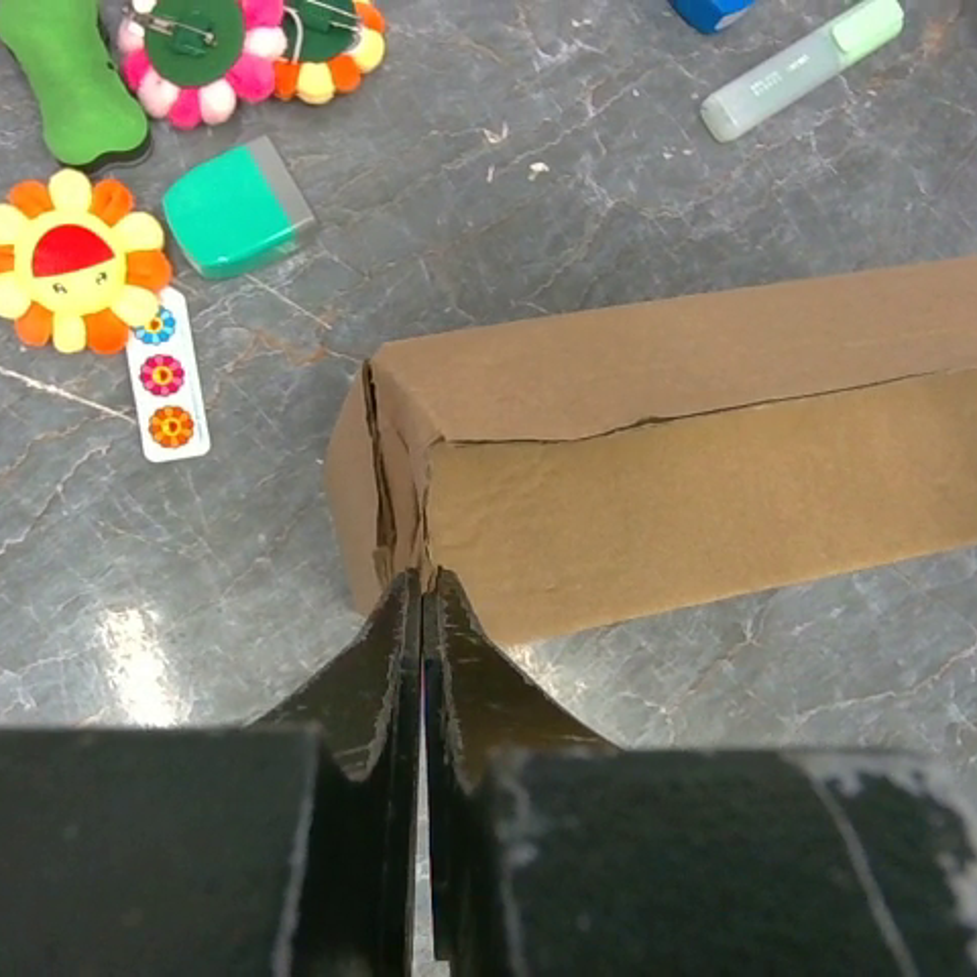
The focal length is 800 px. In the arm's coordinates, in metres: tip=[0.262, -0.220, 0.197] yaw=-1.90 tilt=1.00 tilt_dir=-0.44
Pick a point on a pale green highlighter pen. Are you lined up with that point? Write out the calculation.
Pale green highlighter pen: at (857, 31)
Going straight down, the gripper lands at: (354, 587)
Error right in the picture ≈ 0.236 m
Error up in the picture ≈ 0.264 m
Picture right, in the arm's axes = (cos(yaw), sin(yaw)) = (cos(-1.90), sin(-1.90)) = (-0.323, -0.946)
Picture up, in the arm's axes = (-sin(yaw), cos(yaw)) = (0.946, -0.323)
Move = error right * picture right + error up * picture up = 0.236 * (-0.323, -0.946) + 0.264 * (0.946, -0.323) = (0.174, -0.309) m
Target = tip + move = (0.262, -0.220) + (0.174, -0.309) = (0.436, -0.529) m
Distance to move = sqrt(0.174^2 + (-0.309)^2) = 0.355 m
Lined up (within 0.02 m)? 0.355 >= 0.02, so no
